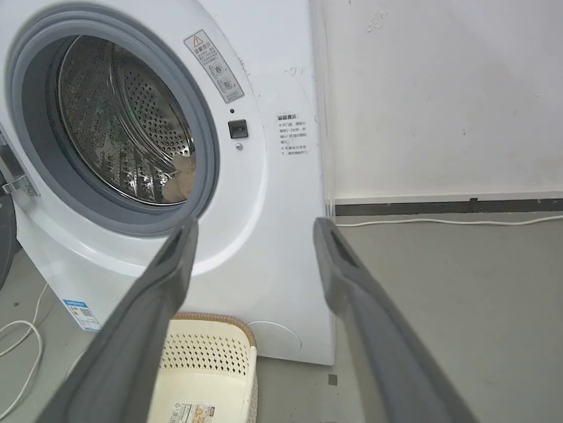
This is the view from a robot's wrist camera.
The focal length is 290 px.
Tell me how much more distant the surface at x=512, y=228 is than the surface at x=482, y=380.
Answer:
31.1 centimetres.
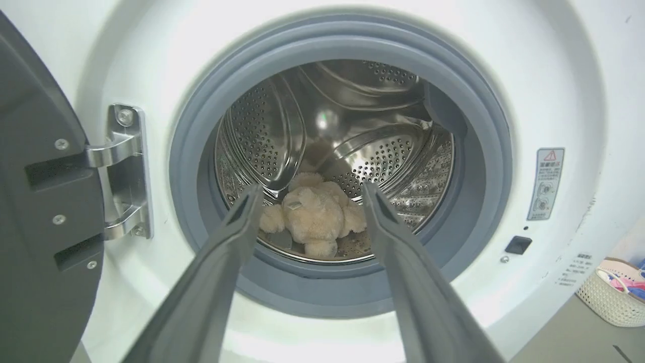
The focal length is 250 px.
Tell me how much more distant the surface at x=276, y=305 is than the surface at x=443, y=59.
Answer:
12.6 centimetres.
